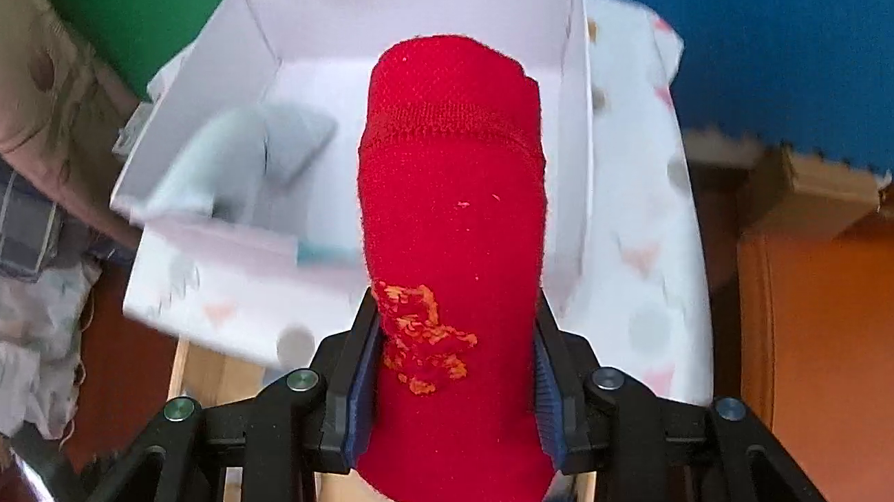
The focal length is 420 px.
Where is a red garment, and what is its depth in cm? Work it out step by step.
Pixel: (453, 197)
Edges: (368, 273), (540, 273)
Span in pixels = 540 − 368 = 172 px
True span ≈ 3.7 cm
Depth = focal length × true span / span in pixels = 420 × 3.7 / 172 = 9.0 cm
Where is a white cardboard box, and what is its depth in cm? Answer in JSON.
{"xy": [300, 36], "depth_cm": 36.8}
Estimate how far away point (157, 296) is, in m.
0.300
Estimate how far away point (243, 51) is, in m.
0.340
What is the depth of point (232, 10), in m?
0.309
